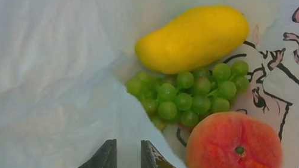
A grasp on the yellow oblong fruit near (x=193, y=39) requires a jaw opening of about 6.7 centimetres.
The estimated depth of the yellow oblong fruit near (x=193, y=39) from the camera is 27.2 centimetres.
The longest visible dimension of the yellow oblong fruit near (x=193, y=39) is 11.7 centimetres.
